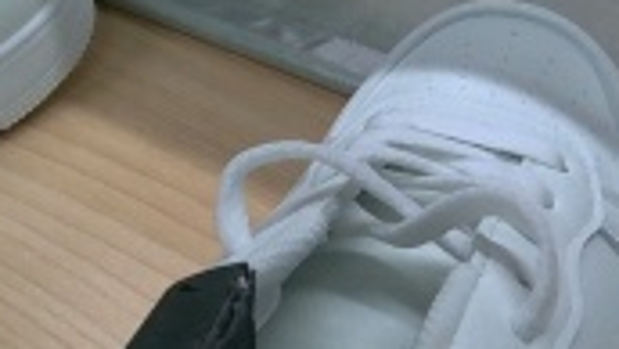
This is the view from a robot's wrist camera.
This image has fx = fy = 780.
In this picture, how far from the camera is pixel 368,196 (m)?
0.165
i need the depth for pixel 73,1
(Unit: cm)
31.3
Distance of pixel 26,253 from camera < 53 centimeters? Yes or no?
yes
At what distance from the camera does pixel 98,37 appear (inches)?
13.6
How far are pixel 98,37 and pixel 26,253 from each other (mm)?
116
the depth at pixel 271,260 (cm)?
13.7
